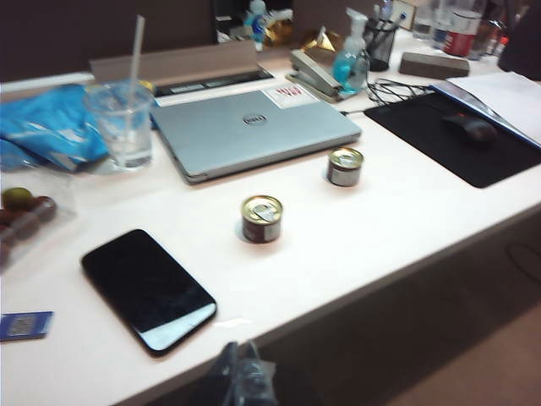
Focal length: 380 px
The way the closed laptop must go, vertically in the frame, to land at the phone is down.
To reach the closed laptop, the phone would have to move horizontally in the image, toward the right.
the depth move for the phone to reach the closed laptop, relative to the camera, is farther
